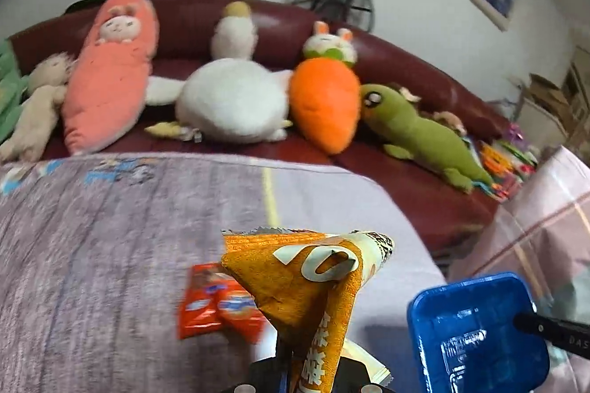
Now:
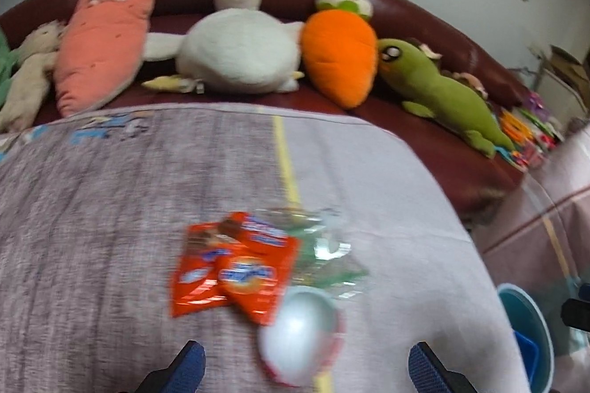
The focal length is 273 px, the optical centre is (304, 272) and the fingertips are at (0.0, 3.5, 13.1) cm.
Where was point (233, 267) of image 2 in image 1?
[230, 298]
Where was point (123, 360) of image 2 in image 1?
[137, 371]
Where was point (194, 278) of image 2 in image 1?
[197, 307]
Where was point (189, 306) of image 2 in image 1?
[194, 329]
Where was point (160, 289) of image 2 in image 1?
[169, 315]
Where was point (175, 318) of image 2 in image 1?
[182, 339]
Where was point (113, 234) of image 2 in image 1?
[127, 268]
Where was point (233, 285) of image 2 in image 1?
[230, 313]
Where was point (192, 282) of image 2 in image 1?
[196, 309]
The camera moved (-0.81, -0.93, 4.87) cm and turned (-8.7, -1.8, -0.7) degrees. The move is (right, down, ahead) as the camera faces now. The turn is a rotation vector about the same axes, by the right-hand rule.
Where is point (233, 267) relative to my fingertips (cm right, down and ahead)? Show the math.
Same point in image 1: (230, 298)
Lens distortion: too large to triangulate
Estimated depth: about 18.1 cm
Right of the camera = (x - centre x) * depth / focal length = (233 - 304) * 18.1 / 273 = -4.7 cm
Down from the camera = (y - centre y) * depth / focal length = (267 - 272) * 18.1 / 273 = -0.3 cm
From the fingertips = (right, down, depth) - fingertips = (-4.7, -0.3, 18.1) - (0.0, 3.5, 13.1) = (-4.7, -3.8, 5.0) cm
Would the fingertips close on that exact spot? no
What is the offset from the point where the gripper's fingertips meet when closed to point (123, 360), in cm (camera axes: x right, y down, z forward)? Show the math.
Same point in image 1: (137, 371)
Lens distortion: too large to triangulate
Estimated depth: about 15.3 cm
Right of the camera: about -12.7 cm
Down from the camera: about 6.1 cm
From the fingertips = (right, down, depth) - fingertips = (-12.7, 6.1, 15.3) - (0.0, 3.5, 13.1) = (-12.7, 2.6, 2.2) cm
Would the fingertips close on that exact spot? no
